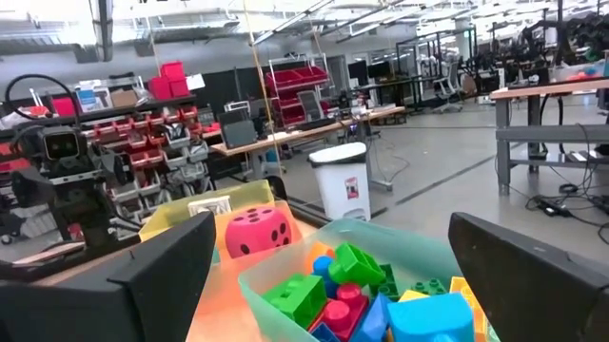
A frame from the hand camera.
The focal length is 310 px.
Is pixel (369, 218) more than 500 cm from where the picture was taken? no
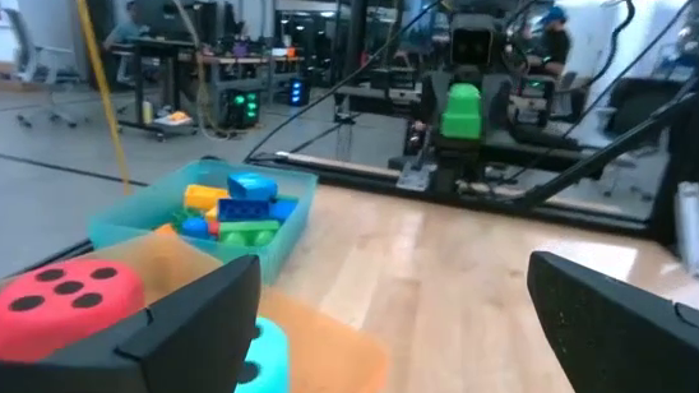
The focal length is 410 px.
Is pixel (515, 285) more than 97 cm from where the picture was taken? no
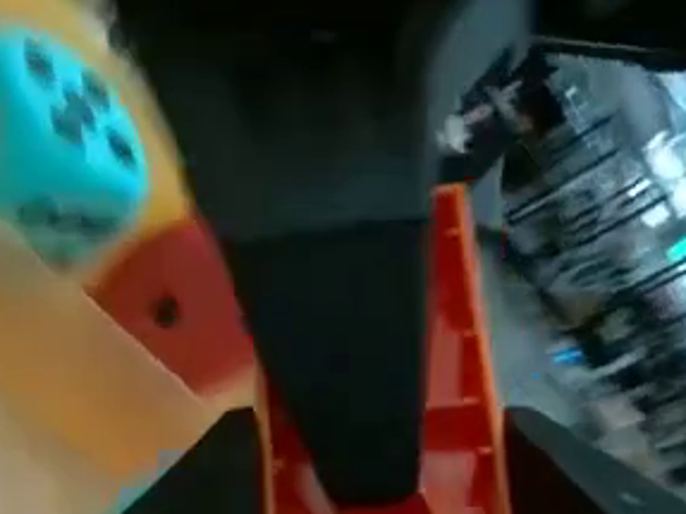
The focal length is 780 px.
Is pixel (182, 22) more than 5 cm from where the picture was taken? yes
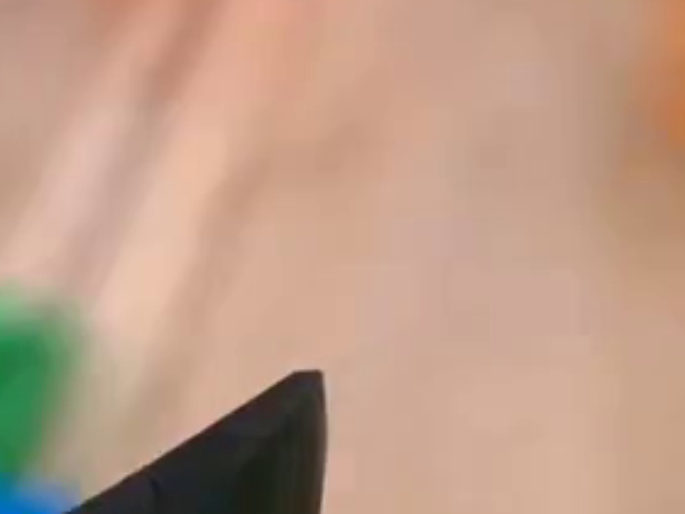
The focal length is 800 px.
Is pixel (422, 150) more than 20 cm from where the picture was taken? yes
